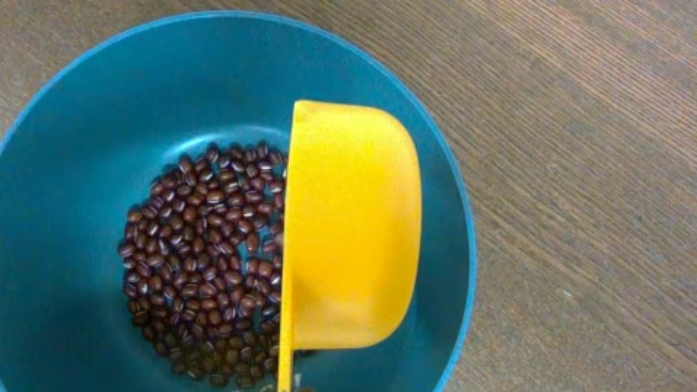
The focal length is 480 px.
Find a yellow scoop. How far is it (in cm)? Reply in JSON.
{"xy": [353, 172], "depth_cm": 10.7}
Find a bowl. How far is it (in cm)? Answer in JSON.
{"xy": [196, 79], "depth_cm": 19.0}
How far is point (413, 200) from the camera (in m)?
0.111
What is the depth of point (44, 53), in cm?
27.4
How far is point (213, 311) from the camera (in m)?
0.212
